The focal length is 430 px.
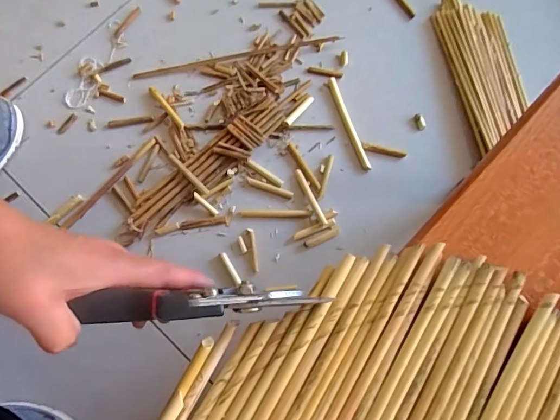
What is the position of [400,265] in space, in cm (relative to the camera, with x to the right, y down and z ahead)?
(8.4, 3.9, 30.3)

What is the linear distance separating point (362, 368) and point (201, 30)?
533mm

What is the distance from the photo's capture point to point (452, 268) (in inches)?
11.80

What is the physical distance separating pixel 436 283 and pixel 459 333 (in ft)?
0.118

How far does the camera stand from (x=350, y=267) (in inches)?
11.93

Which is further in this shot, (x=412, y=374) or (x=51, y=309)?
(x=412, y=374)

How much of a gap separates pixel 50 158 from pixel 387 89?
0.474 m

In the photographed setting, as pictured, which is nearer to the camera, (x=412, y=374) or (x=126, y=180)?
(x=412, y=374)

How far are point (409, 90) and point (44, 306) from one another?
0.535m

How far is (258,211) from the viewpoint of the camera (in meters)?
0.567

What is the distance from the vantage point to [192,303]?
0.869 feet

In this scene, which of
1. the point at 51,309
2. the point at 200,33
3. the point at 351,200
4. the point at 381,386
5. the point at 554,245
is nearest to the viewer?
the point at 51,309

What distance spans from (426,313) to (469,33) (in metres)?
0.485

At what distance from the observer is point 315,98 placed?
610mm

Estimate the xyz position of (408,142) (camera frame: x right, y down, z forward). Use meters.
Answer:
(0.176, -0.092, 0.593)

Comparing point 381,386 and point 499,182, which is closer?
point 381,386

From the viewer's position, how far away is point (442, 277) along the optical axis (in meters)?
0.300

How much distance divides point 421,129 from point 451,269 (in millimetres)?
342

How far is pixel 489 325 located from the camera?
0.292m

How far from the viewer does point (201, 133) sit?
0.593 meters

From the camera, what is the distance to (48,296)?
24.6cm

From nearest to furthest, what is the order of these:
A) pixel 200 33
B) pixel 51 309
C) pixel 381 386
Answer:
pixel 51 309
pixel 381 386
pixel 200 33

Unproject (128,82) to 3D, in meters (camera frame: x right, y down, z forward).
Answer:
(-0.213, -0.180, 0.610)
